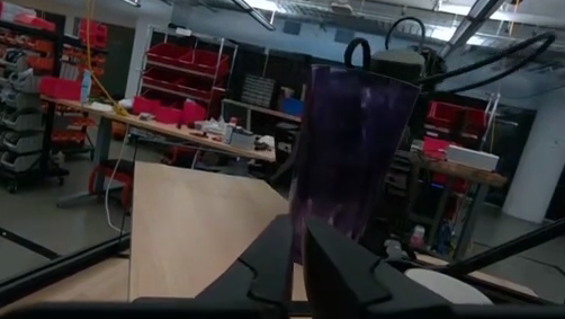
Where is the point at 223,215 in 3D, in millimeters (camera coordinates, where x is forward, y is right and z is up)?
(370, -61, -58)

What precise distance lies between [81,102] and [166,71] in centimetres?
170.6

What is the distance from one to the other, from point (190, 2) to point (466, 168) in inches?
181.18

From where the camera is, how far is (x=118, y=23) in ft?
16.98

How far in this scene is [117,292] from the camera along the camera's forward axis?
0.45 meters

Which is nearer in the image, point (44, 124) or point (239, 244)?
point (239, 244)

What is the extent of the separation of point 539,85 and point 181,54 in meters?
4.58

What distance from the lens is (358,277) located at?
0.07 m

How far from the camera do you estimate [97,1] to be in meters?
5.14

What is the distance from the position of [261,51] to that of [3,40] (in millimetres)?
2876

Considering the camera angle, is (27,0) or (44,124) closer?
(44,124)

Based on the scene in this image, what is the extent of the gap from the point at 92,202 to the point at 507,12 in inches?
180.58

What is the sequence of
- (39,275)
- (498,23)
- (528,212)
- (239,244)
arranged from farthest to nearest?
1. (528,212)
2. (498,23)
3. (39,275)
4. (239,244)

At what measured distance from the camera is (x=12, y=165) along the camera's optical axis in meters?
3.21

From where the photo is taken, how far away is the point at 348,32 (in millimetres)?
5070

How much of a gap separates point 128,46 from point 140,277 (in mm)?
5575

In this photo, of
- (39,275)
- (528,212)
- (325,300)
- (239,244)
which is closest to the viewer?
(325,300)

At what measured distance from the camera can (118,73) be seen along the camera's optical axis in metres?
4.99

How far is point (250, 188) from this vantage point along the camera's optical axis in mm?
506

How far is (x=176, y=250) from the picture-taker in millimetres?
265

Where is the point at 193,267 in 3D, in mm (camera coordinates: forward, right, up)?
(247, -62, -75)

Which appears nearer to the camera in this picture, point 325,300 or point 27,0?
point 325,300

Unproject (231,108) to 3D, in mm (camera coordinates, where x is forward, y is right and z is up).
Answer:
(4455, -628, 614)
